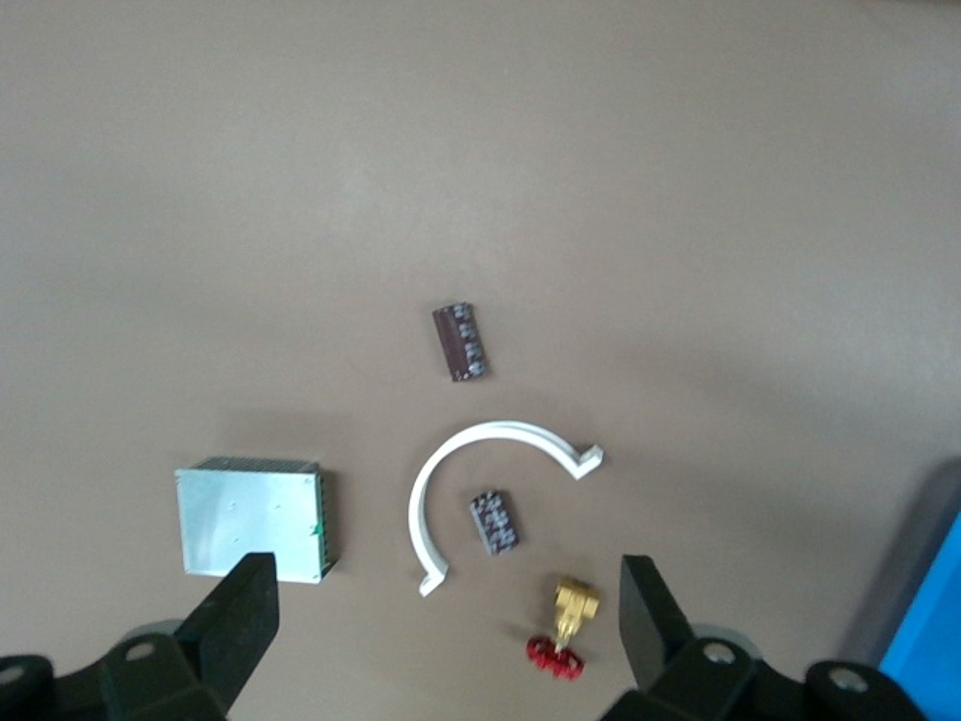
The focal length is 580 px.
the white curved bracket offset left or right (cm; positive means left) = -8.6
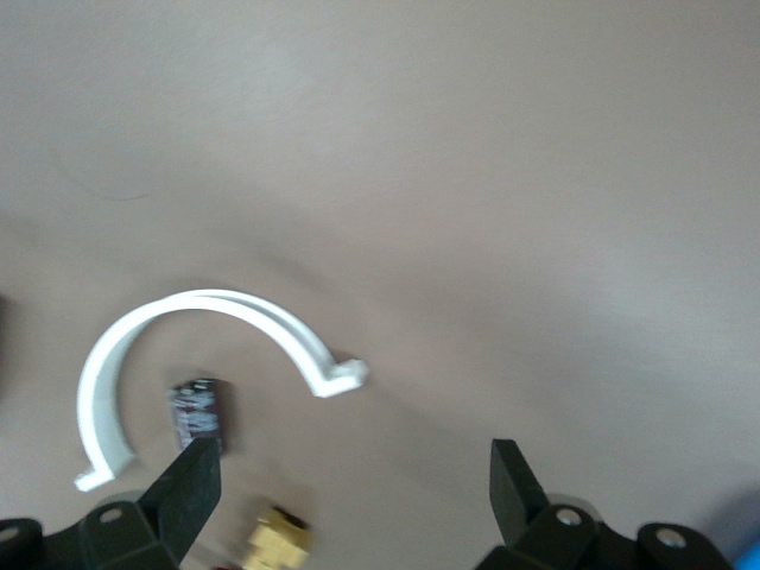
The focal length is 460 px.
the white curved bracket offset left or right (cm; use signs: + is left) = +2.2
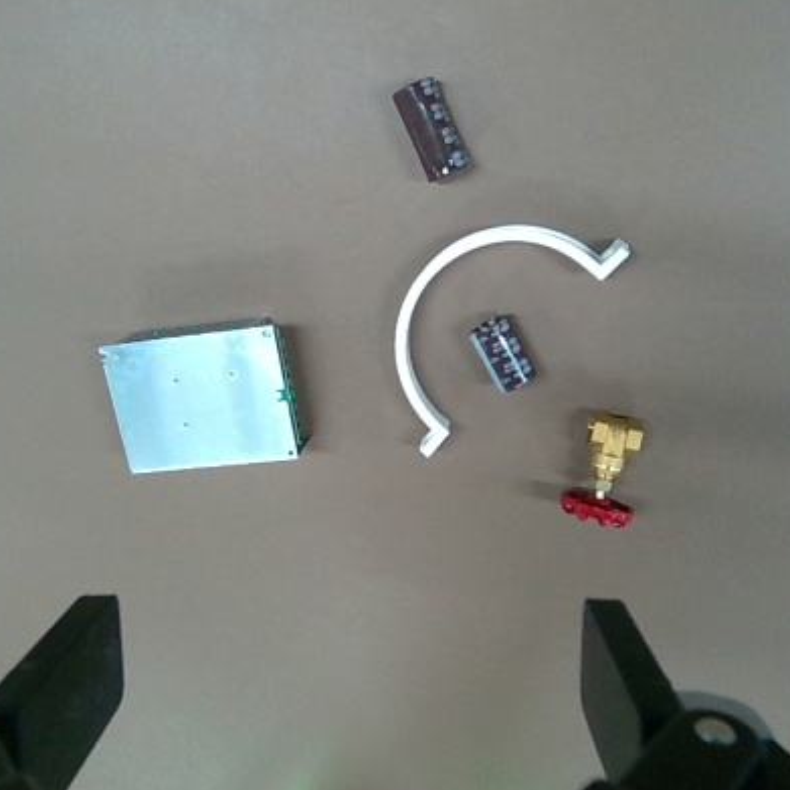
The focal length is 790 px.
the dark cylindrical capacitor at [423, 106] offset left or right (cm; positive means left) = -2.4
